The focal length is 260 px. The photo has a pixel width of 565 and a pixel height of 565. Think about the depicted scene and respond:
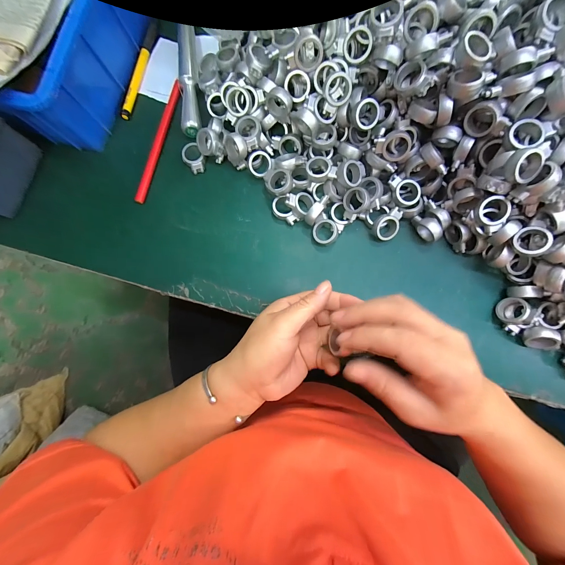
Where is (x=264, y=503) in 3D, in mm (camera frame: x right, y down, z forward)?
(-12, 138, 164)

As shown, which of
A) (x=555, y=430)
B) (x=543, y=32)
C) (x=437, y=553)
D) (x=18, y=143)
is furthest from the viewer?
(x=555, y=430)

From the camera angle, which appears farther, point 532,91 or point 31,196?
point 31,196

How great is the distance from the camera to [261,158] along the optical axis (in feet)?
0.957

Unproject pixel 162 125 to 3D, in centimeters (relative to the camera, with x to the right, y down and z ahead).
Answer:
(-13.6, -17.9, 29.8)

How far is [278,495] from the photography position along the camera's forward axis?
6.75 inches

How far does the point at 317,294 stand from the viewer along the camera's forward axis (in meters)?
0.221

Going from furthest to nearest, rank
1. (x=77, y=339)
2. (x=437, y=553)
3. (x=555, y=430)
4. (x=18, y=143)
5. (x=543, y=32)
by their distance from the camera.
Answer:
(x=77, y=339) → (x=555, y=430) → (x=18, y=143) → (x=543, y=32) → (x=437, y=553)

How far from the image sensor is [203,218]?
29.7cm

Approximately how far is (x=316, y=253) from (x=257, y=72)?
0.607ft

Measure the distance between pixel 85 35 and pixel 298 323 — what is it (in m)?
0.338

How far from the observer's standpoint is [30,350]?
1.033 m

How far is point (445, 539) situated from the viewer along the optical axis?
160 millimetres

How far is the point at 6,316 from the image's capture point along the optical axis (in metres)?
1.073

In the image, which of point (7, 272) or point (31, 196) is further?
point (7, 272)

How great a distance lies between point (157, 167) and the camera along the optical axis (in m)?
0.299

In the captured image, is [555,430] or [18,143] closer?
[18,143]

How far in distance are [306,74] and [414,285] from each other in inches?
9.17

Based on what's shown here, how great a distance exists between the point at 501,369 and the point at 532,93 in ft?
0.796

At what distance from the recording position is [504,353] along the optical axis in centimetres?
26.3

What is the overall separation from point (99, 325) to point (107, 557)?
43.88 inches

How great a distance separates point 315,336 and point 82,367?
3.832 feet

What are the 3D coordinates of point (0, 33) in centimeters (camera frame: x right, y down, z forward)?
(-22.0, -19.5, 20.5)
